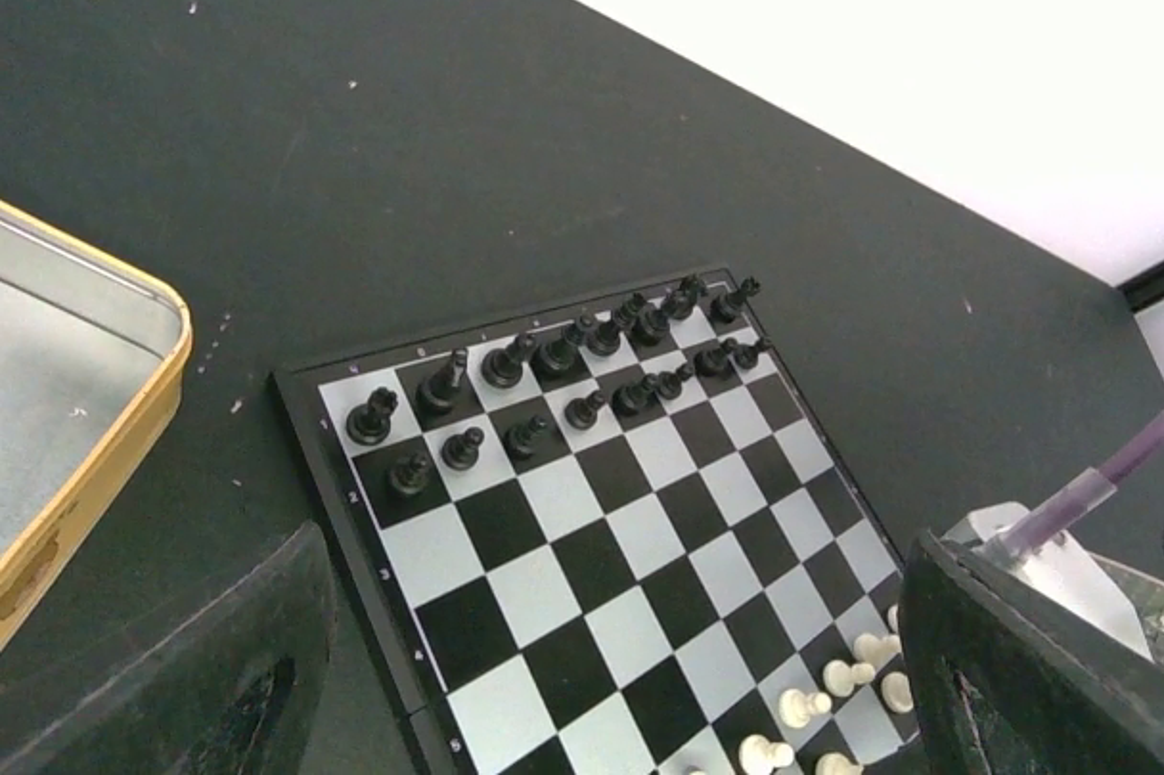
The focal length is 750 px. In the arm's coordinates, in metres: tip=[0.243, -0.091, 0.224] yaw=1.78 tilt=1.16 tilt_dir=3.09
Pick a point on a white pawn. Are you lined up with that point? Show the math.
White pawn: at (797, 707)
Going straight down, the gripper lands at: (293, 754)
Error right in the picture ≈ 0.202 m
Error up in the picture ≈ 0.030 m
Picture right, in the arm's axes = (cos(yaw), sin(yaw)) = (cos(1.78), sin(1.78)) = (-0.208, 0.978)
Picture up, in the arm's axes = (-sin(yaw), cos(yaw)) = (-0.978, -0.208)
Move = error right × picture right + error up × picture up = 0.202 × (-0.208, 0.978) + 0.030 × (-0.978, -0.208) = (-0.071, 0.191) m
Goal = tip + move = (0.243, -0.091) + (-0.071, 0.191) = (0.172, 0.100) m
Distance to move = √((-0.071)² + 0.191²) = 0.204 m
Lined up (within 0.02 m)? 0.204 ≥ 0.02, so no
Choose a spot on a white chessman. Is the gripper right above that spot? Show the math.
White chessman: at (839, 674)
Going straight down, the gripper lands at: (293, 754)
Error right in the picture ≈ 0.231 m
Error up in the picture ≈ 0.047 m
Picture right, in the arm's axes = (cos(yaw), sin(yaw)) = (cos(1.78), sin(1.78)) = (-0.208, 0.978)
Picture up, in the arm's axes = (-sin(yaw), cos(yaw)) = (-0.978, -0.208)
Move = error right × picture right + error up × picture up = 0.231 × (-0.208, 0.978) + 0.047 × (-0.978, -0.208) = (-0.094, 0.216) m
Goal = tip + move = (0.243, -0.091) + (-0.094, 0.216) = (0.149, 0.125) m
Distance to move = √((-0.094)² + 0.216²) = 0.236 m
Lined up (within 0.02 m)? 0.236 ≥ 0.02, so no
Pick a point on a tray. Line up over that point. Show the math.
Tray: at (96, 335)
Going straight down, the gripper lands at: (293, 754)
Error right in the picture ≈ -0.107 m
Error up in the picture ≈ 0.132 m
Picture right, in the arm's axes = (cos(yaw), sin(yaw)) = (cos(1.78), sin(1.78)) = (-0.208, 0.978)
Picture up, in the arm's axes = (-sin(yaw), cos(yaw)) = (-0.978, -0.208)
Move = error right × picture right + error up × picture up = -0.107 × (-0.208, 0.978) + 0.132 × (-0.978, -0.208) = (-0.107, -0.132) m
Goal = tip + move = (0.243, -0.091) + (-0.107, -0.132) = (0.136, -0.223) m
Distance to move = √((-0.107)² + (-0.132)²) = 0.170 m
Already lined up (within 0.02 m)? 0.170 ≥ 0.02, so no
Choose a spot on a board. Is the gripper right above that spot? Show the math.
Board: at (609, 601)
Going straight down, the gripper lands at: (293, 754)
Error right in the picture ≈ 0.111 m
Error up in the picture ≈ 0.063 m
Picture right, in the arm's axes = (cos(yaw), sin(yaw)) = (cos(1.78), sin(1.78)) = (-0.208, 0.978)
Picture up, in the arm's axes = (-sin(yaw), cos(yaw)) = (-0.978, -0.208)
Move = error right × picture right + error up × picture up = 0.111 × (-0.208, 0.978) + 0.063 × (-0.978, -0.208) = (-0.085, 0.095) m
Goal = tip + move = (0.243, -0.091) + (-0.085, 0.095) = (0.158, 0.004) m
Distance to move = √((-0.085)² + 0.095²) = 0.127 m
Lined up (within 0.02 m)? 0.127 ≥ 0.02, so no
